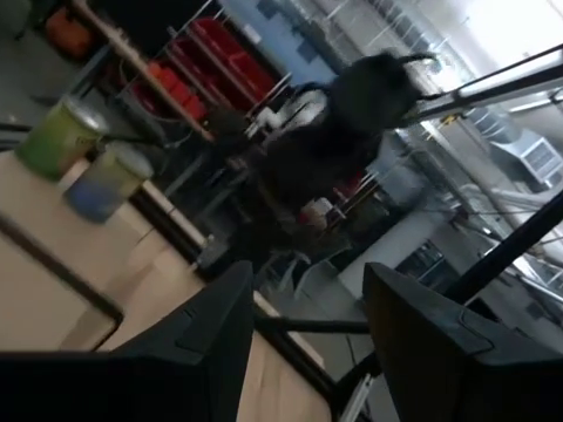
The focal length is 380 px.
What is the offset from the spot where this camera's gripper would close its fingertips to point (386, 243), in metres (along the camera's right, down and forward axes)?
(1.216, 0.357, 4.330)

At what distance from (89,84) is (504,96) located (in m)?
3.143

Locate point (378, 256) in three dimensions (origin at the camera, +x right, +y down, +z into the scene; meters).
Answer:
(1.135, 0.530, 4.455)

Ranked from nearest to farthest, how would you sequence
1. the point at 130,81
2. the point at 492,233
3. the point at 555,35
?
1. the point at 555,35
2. the point at 130,81
3. the point at 492,233

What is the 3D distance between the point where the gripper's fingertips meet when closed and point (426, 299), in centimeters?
3.6

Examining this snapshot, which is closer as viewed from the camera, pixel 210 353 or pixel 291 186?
pixel 210 353

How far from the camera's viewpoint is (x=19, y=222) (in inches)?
15.75

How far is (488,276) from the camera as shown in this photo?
0.704 m

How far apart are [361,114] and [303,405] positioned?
610mm

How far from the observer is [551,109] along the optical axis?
2725 mm

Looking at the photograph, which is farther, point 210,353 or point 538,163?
point 538,163

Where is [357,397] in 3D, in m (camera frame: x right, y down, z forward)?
(0.154, 0.381, 0.768)

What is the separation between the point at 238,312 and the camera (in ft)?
0.264

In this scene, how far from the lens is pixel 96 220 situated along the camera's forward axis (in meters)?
0.518

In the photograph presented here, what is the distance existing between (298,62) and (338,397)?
379.2 cm

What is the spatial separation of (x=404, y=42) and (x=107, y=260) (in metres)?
3.602

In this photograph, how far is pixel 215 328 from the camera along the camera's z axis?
0.212 ft

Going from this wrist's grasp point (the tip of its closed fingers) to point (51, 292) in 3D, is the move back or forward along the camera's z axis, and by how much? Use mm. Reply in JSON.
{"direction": "forward", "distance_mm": 256}

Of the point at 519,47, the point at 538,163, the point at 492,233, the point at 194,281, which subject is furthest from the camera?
the point at 492,233

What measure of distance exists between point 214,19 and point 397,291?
3823 mm

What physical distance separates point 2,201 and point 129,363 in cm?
46.7

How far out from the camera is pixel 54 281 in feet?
1.241

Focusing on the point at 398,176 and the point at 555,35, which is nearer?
the point at 555,35

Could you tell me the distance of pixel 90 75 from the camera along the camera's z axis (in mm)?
3141

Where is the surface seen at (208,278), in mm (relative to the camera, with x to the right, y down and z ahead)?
(-152, 140, 786)

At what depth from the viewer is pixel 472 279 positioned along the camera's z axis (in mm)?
710

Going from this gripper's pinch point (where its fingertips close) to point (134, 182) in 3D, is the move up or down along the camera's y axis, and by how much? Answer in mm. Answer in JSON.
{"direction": "up", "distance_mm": 58}
